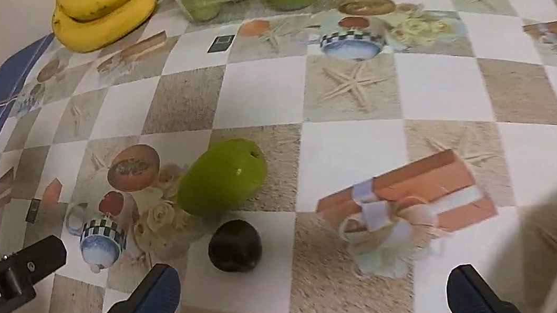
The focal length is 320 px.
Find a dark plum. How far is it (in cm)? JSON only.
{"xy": [235, 246], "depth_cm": 16.0}
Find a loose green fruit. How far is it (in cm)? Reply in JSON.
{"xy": [222, 185], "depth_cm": 16.8}
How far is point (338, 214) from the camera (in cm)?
18.1
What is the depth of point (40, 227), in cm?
21.2
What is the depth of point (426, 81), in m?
0.211
